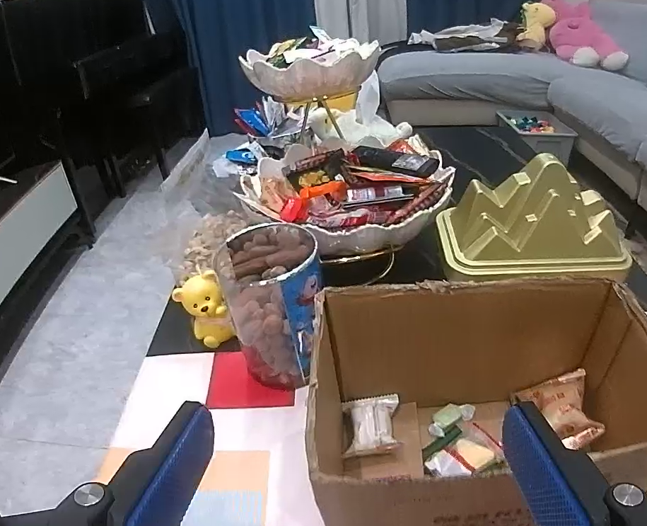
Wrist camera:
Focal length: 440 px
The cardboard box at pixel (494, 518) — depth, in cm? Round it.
approx. 23 cm
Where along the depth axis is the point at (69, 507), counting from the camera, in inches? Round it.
approx. 3 in
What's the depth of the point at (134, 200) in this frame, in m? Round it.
approx. 1.99 m
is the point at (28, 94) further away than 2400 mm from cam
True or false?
false
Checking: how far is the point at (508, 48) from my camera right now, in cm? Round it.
approx. 193 cm
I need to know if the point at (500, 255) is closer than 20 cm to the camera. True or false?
false
